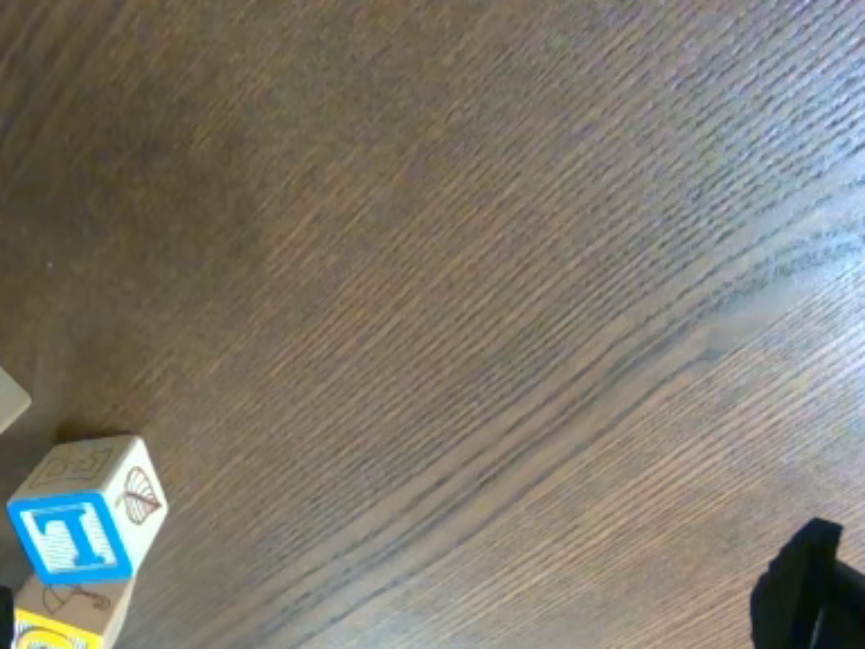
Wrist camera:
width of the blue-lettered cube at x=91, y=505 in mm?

Around 44 mm across.

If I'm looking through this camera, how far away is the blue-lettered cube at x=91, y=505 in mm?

Around 200 mm.

